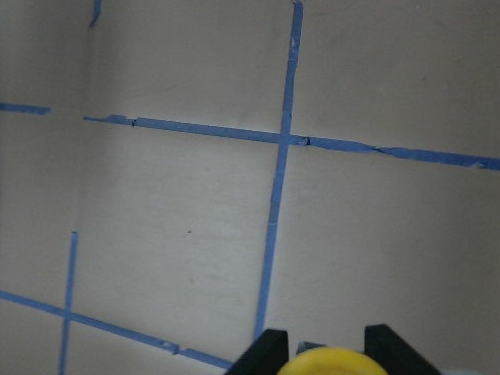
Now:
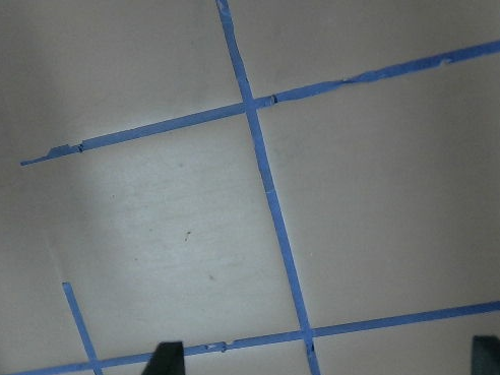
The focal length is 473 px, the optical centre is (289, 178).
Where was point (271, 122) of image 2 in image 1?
[297, 161]
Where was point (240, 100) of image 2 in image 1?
[278, 131]
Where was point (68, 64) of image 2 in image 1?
[153, 49]
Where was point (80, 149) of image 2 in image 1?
[133, 124]
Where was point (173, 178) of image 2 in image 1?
[195, 177]
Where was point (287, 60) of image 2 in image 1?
[331, 111]
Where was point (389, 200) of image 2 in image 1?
[377, 277]
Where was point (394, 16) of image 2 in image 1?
[443, 106]
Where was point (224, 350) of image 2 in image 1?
[175, 352]
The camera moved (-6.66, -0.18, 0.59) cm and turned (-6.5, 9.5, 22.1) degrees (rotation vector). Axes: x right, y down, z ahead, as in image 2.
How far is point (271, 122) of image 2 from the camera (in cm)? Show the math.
Match in image 1: (297, 161)
Lens distortion: small
Without the rotation = (297, 161) rotated by (6.5, -9.5, -22.1) degrees = (202, 121)
Disparity in x = 202 - 271 = -69 px
Pixels from centre = 202 - 289 = -87 px
Depth = (focal length * move right - pixels from centre * move ahead) / disparity = (473 * (-6.66) - (-87) * 0.59) / (-69) = (-3150.18 - (-51.33)) / (-69) = -3098.85 / (-69) = 44.9 cm
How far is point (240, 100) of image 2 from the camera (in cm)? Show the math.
Match in image 1: (278, 131)
Lens distortion: small
Without the rotation = (278, 131) rotated by (6.5, -9.5, -22.1) degrees = (171, 99)
Disparity in x = 171 - 240 = -69 px
Pixels from centre = 171 - 289 = -118 px
Depth = (focal length * move right - pixels from centre * move ahead) / disparity = (473 * (-6.66) - (-118) * 0.59) / (-69) = (-3150.18 - (-69.62)) / (-69) = -3080.56 / (-69) = 44.6 cm
